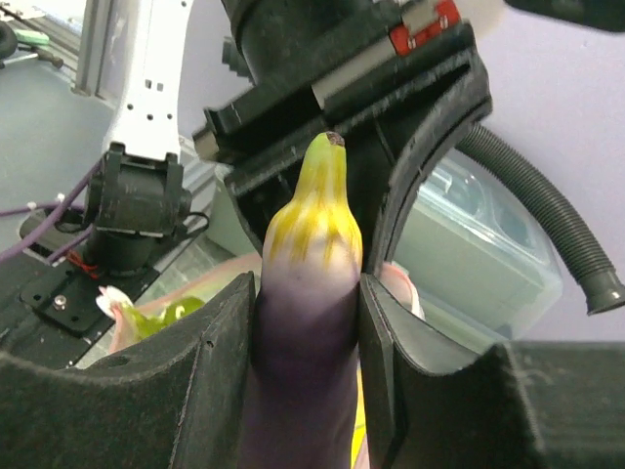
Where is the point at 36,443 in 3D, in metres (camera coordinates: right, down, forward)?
(-0.025, 0.019, 0.039)

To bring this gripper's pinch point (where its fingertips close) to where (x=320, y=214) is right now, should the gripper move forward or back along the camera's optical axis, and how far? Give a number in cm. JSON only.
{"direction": "back", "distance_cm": 2.2}

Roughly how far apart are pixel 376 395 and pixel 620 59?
0.602m

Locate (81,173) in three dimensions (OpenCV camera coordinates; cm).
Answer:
(-29.8, -7.9, 55.2)

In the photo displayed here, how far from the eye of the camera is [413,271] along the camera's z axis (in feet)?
1.615

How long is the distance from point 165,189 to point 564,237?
467 millimetres

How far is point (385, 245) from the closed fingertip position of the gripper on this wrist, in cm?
3.2

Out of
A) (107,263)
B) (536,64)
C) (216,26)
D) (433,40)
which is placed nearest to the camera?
(433,40)

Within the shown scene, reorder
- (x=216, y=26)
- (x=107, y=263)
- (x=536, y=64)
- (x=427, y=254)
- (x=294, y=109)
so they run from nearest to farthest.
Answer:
(x=294, y=109), (x=107, y=263), (x=427, y=254), (x=536, y=64), (x=216, y=26)

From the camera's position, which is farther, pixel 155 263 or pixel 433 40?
pixel 155 263

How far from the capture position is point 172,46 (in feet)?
1.289

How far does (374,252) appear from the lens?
15.2 centimetres

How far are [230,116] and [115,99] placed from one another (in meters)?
0.659

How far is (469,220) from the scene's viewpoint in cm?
46.0

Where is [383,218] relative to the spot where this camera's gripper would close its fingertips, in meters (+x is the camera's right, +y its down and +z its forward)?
(0.026, -0.024, -0.003)

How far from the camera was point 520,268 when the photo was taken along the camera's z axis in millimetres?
456

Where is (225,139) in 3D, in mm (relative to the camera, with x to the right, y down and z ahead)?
(-30, -33, 147)

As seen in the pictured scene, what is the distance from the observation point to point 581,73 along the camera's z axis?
520mm

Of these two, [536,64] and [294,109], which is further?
[536,64]

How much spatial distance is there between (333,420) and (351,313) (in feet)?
0.120

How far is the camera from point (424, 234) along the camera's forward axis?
466 millimetres

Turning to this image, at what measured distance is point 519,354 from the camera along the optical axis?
0.033 m

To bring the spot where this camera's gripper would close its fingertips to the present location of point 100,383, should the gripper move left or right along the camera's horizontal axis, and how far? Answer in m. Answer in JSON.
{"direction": "left", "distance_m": 0.020}

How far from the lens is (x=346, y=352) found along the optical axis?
134 mm

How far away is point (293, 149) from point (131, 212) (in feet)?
0.915

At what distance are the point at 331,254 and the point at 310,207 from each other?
16mm

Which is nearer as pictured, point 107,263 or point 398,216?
point 398,216
